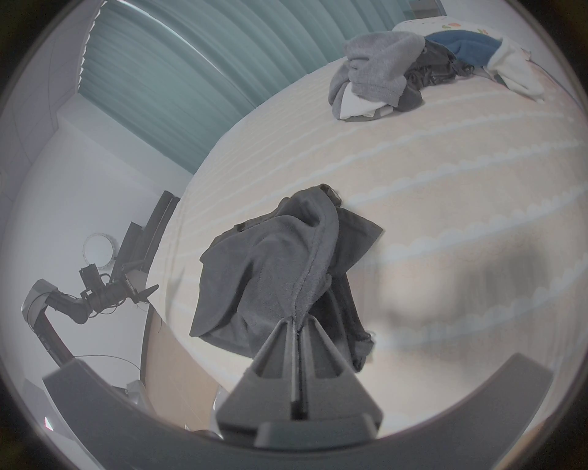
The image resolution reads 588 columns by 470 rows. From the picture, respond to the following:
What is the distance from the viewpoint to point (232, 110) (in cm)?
131.0

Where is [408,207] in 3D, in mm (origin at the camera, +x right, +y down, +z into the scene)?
(120, -29, 143)

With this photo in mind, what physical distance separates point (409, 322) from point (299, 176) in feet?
0.840

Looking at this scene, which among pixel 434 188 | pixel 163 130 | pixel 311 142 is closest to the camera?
pixel 434 188

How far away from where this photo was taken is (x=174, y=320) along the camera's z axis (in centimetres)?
33.8

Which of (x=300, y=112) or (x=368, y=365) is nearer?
(x=368, y=365)

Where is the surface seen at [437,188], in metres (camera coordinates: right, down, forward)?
(0.152, -0.049, 0.129)

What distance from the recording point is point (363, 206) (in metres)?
0.175

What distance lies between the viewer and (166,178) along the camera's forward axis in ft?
6.306

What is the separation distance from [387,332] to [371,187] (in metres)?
0.157

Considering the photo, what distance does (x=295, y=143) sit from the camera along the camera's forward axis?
1.096 feet

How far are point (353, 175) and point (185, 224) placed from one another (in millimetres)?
682

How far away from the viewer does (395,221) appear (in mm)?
146

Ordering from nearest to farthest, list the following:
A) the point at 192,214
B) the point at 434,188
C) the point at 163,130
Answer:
1. the point at 434,188
2. the point at 192,214
3. the point at 163,130

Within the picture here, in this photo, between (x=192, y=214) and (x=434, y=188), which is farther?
(x=192, y=214)

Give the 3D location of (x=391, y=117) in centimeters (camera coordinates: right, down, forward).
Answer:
(16.5, -19.8, 20.3)

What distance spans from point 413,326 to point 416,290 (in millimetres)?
31

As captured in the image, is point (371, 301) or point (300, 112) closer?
point (371, 301)

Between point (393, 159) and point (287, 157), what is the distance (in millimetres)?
221

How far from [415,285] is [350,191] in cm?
13.2

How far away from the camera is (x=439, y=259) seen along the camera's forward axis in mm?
109

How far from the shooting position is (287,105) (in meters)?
0.549

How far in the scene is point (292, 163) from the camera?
303mm
